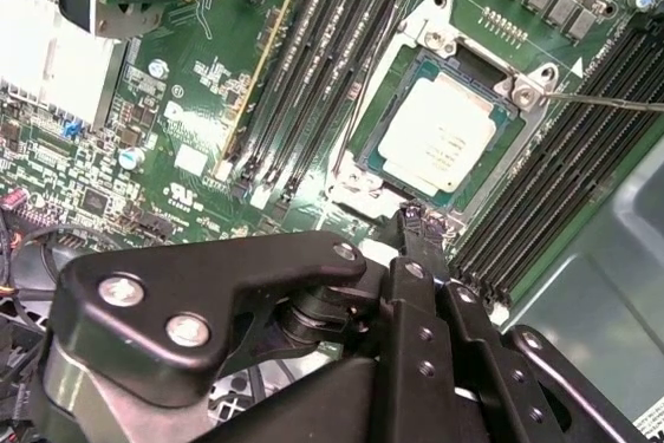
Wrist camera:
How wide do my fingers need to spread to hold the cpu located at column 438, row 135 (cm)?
4.2 centimeters.
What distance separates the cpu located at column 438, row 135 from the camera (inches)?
8.2 inches.
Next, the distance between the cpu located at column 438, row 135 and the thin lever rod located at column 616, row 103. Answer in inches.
2.9 inches.
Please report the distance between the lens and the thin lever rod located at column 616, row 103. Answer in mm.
157 millimeters.
